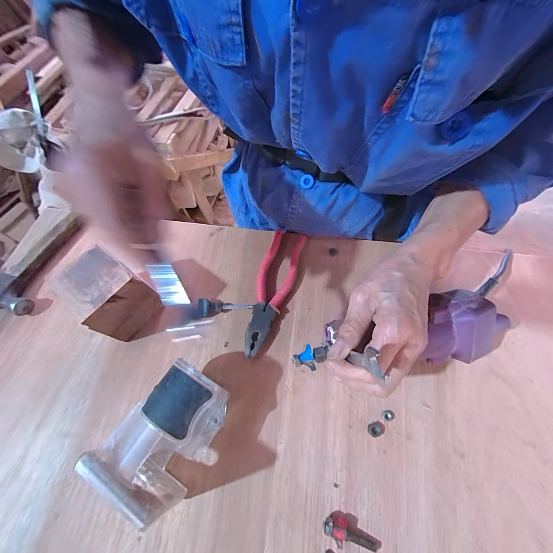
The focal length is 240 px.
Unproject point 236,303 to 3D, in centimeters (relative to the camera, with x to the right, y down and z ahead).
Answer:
(-5.6, 3.8, 34.5)

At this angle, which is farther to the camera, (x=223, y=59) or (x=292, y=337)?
(x=292, y=337)

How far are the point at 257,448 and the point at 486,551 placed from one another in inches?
9.05

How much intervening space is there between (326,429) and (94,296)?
0.29 m

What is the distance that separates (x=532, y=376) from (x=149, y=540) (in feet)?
1.48

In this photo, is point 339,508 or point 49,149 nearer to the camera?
point 339,508

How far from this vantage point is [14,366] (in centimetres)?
31.8

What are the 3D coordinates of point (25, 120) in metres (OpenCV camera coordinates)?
(-1.115, -0.694, 1.087)

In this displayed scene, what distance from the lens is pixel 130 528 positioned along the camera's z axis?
24.1cm

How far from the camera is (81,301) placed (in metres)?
0.26

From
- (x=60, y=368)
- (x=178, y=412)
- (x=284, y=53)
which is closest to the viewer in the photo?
(x=284, y=53)

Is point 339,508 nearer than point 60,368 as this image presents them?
Yes

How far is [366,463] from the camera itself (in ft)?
0.85

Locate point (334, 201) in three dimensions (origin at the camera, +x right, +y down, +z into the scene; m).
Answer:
(0.075, -0.096, 0.315)

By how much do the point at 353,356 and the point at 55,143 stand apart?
1.57 meters

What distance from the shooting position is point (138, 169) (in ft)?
0.62

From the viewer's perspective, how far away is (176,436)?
21.8 centimetres

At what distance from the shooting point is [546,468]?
251mm

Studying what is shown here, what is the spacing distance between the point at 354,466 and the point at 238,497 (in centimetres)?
12.4

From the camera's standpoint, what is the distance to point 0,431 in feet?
0.93

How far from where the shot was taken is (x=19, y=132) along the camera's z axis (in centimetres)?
108.8

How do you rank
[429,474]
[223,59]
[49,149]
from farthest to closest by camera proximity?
[49,149], [429,474], [223,59]

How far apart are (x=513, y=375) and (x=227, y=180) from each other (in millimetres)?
510
